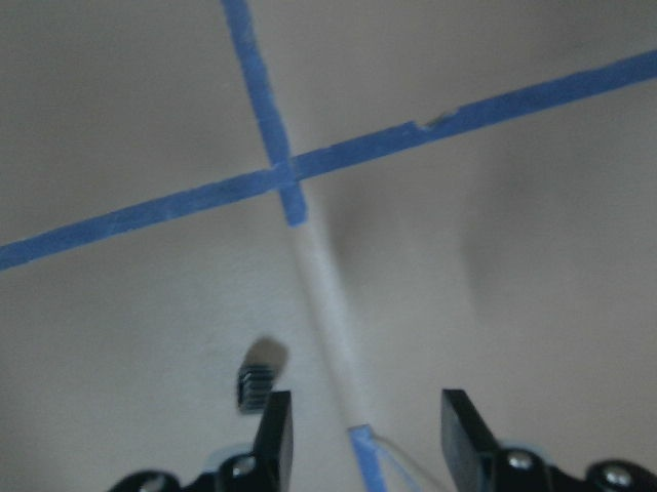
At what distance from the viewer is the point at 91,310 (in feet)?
0.709

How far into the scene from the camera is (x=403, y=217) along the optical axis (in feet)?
0.647

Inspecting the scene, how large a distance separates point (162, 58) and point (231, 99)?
3.0 centimetres

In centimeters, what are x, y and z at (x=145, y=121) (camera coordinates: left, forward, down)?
(7.4, 19.1, -5.0)

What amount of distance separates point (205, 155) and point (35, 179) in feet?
0.244

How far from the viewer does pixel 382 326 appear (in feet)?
0.693

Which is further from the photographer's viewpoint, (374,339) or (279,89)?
(374,339)

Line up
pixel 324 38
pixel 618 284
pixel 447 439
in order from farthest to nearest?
1. pixel 618 284
2. pixel 324 38
3. pixel 447 439

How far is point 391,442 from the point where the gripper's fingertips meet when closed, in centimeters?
7.9

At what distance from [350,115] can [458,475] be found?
0.428ft

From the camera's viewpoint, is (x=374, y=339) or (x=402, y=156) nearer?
(x=402, y=156)

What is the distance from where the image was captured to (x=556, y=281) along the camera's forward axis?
20.2cm

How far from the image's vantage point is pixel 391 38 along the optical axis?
7.01 inches

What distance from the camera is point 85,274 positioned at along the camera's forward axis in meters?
0.211

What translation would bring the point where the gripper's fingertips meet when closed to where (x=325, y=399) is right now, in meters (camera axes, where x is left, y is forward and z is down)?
(0.014, 0.063, 0.014)

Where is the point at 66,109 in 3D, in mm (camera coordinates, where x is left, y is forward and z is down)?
(106, 191, -55)

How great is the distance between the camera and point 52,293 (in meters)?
0.215

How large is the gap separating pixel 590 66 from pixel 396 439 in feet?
0.589

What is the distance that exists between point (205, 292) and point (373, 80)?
11.4 cm

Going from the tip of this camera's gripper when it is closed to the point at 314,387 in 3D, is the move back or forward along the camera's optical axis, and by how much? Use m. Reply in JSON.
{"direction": "forward", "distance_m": 0.062}

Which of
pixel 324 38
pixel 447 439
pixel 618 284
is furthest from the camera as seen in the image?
pixel 618 284

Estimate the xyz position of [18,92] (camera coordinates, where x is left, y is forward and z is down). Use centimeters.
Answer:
(12.5, 19.0, -6.2)

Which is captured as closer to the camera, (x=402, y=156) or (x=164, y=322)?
(x=402, y=156)

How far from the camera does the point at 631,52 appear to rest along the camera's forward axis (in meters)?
0.176

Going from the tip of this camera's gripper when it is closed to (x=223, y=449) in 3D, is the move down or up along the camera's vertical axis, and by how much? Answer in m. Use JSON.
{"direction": "down", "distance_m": 0.039}

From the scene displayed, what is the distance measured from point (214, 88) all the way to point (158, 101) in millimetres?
23

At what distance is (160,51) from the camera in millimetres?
183
